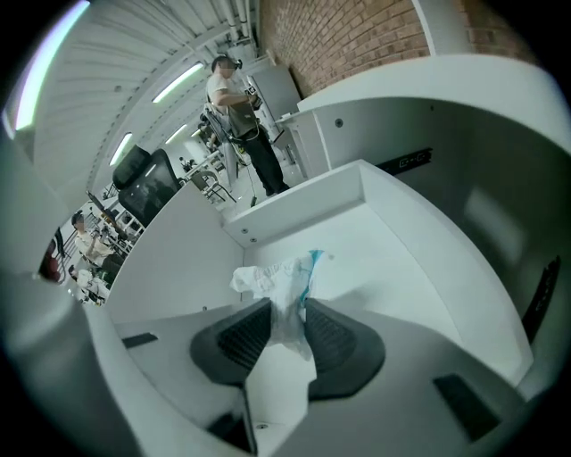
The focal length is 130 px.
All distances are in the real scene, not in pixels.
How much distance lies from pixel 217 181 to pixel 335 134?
2029 millimetres

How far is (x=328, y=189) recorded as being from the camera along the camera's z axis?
10.17 inches

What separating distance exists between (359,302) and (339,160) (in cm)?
25.7

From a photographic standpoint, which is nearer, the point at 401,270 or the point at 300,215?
the point at 401,270

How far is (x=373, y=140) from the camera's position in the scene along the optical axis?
8.61 inches

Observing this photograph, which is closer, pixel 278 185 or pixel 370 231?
pixel 370 231

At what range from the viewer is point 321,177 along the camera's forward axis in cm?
24.7

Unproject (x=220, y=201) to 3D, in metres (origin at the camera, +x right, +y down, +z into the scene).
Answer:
(-1.321, -0.628, 2.504)

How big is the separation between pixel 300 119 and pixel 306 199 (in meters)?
0.65

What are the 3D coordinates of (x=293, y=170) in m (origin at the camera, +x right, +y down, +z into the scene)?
(0.120, -1.005, 2.072)

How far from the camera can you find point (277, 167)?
4.369 feet

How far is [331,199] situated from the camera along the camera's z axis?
0.896 feet

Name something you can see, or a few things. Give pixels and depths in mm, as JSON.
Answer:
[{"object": "open drawer", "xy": [393, 260], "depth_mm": 178}]

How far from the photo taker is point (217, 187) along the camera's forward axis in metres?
2.01

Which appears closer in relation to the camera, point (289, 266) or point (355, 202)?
point (289, 266)

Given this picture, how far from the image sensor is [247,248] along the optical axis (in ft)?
1.07

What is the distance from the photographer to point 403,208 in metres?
0.15

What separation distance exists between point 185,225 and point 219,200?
278.7 cm
